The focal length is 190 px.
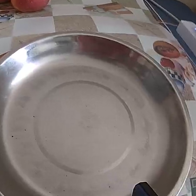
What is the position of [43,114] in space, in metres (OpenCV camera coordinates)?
(-0.062, 0.018, 0.206)

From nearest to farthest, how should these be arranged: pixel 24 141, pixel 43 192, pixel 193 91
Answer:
pixel 43 192
pixel 24 141
pixel 193 91

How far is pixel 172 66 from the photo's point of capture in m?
0.289

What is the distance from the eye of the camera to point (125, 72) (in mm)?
257

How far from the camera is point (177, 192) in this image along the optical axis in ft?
0.503

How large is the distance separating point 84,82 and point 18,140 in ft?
0.357

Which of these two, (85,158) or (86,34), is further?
(86,34)

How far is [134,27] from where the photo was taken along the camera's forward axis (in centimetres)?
32.6

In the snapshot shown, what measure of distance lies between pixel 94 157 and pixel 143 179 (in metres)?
0.060

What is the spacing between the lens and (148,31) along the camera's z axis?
0.330 meters

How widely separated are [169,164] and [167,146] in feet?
0.080

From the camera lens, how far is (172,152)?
0.641ft

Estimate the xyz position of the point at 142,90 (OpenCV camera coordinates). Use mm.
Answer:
(60, -12, 249)

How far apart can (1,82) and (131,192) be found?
186 millimetres

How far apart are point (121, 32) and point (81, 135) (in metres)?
0.194

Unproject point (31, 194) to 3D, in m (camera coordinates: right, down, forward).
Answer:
(-0.059, 0.089, 0.149)

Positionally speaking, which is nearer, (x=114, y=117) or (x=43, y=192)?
(x=43, y=192)

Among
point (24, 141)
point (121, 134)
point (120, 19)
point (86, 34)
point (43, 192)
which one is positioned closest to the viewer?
point (43, 192)

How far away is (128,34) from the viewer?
1.005 feet

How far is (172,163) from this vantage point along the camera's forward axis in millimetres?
185

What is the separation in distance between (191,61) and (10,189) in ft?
1.097

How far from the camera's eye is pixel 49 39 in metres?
0.228

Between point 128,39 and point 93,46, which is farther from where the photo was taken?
point 128,39
